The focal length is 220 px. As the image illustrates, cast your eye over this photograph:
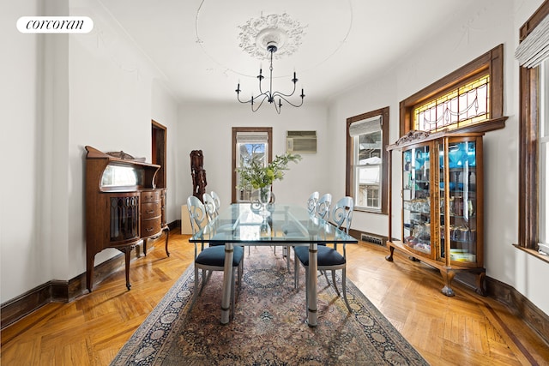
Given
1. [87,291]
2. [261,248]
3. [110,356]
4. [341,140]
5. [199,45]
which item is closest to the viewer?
[110,356]

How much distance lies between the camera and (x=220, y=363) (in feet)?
4.27

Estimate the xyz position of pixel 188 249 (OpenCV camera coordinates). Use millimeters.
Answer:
(-1368, 1062, 3453)

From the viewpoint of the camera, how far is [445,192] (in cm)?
228

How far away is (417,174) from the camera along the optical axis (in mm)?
2689

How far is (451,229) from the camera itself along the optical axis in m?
2.32

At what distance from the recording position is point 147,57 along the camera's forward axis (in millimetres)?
3184

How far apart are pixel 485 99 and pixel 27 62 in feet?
14.1

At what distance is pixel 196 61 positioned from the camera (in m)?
3.27

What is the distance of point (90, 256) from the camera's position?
6.94 ft

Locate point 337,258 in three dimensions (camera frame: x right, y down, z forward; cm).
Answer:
(54, 65, 188)

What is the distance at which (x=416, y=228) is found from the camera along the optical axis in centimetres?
273

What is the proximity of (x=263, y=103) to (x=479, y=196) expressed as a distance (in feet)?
13.3

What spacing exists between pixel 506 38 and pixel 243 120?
418cm

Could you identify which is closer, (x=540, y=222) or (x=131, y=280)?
(x=540, y=222)

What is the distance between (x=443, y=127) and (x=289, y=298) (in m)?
2.81

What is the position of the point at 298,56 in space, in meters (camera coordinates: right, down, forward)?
(0.33, -1.79, 3.07)

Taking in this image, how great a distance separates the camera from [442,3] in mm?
2217

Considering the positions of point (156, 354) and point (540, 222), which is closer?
point (156, 354)

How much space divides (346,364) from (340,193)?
3544mm

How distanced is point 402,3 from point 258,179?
7.64 feet

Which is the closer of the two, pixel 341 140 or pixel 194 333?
pixel 194 333

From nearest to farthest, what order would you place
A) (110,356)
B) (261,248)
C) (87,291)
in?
1. (110,356)
2. (87,291)
3. (261,248)
